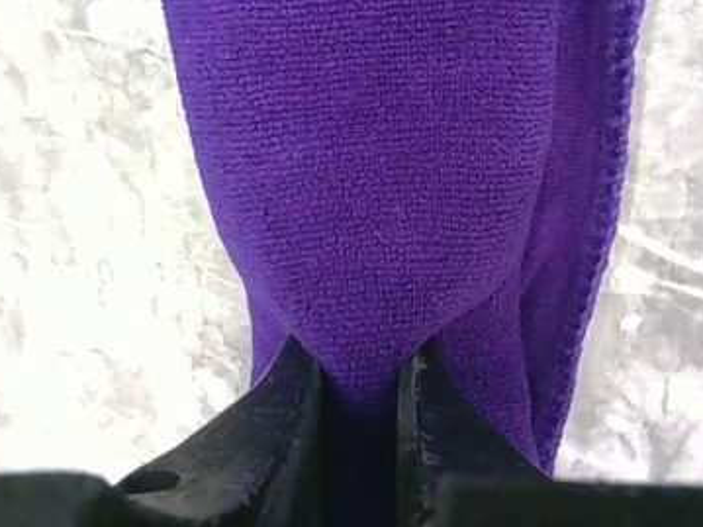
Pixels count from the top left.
| proximity winner the spot at pixel x=658, y=85 vs the spot at pixel x=435, y=328 | The spot at pixel x=435, y=328 |
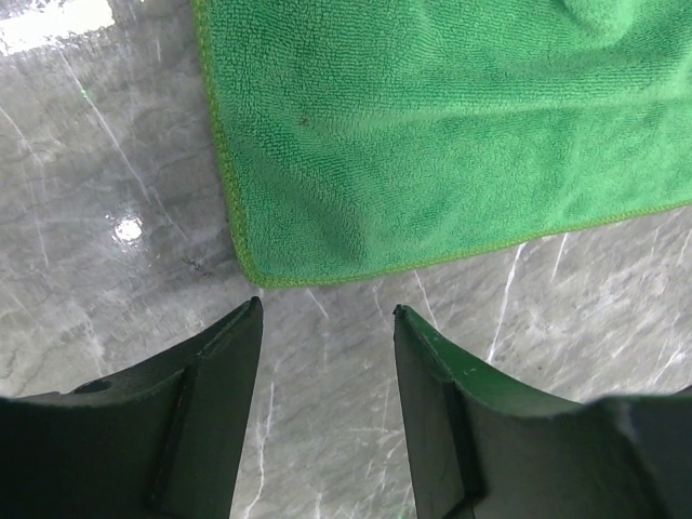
| proximity winner the spot at pixel x=254, y=23 vs the spot at pixel x=467, y=121 | The spot at pixel x=254, y=23 |
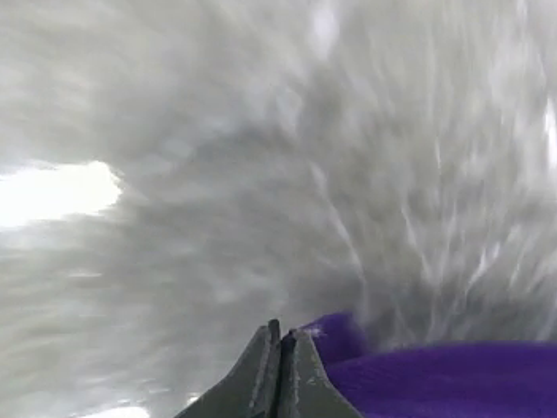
| proximity winner the spot at pixel x=324, y=412 vs the spot at pixel x=414, y=91 | The spot at pixel x=324, y=412 |
